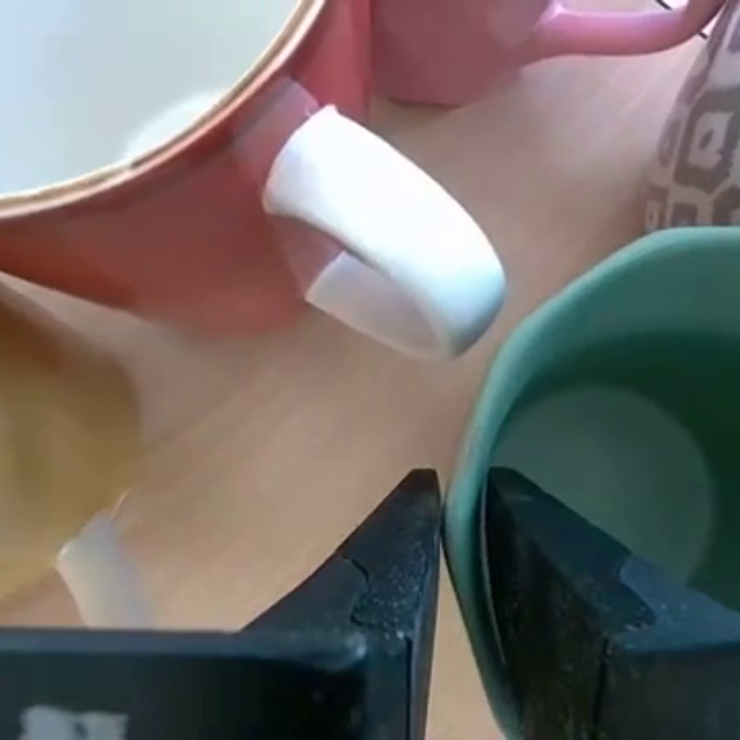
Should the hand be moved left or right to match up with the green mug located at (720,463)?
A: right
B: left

A

